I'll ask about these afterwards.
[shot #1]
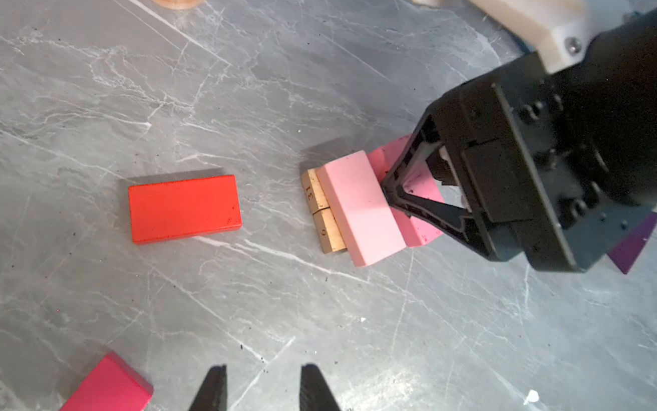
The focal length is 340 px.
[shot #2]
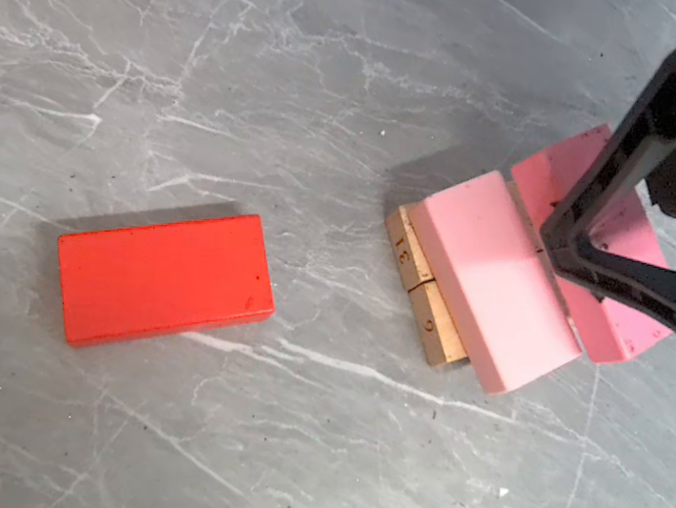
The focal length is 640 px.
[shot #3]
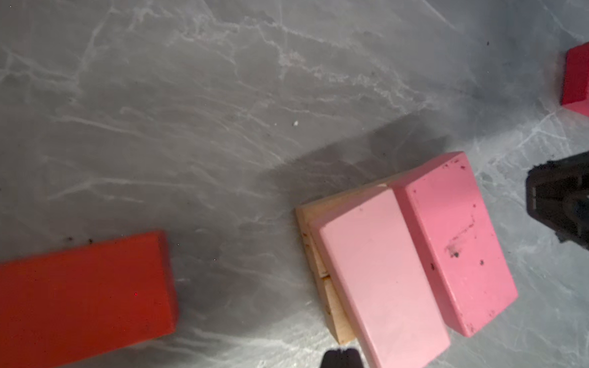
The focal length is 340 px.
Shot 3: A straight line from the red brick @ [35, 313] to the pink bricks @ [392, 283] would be 106 mm long.
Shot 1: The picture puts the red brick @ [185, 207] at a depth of 178 mm.
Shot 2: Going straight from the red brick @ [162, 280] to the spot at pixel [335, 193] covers 69 mm.
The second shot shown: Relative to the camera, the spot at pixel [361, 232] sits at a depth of 223 mm.
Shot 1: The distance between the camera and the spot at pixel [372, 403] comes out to 213 mm.
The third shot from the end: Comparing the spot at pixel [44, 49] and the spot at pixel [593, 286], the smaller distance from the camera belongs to the spot at pixel [44, 49].
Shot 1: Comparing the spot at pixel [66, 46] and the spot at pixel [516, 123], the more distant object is the spot at pixel [66, 46].
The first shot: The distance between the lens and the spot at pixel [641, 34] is 117 mm.
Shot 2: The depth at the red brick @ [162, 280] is 186 mm.
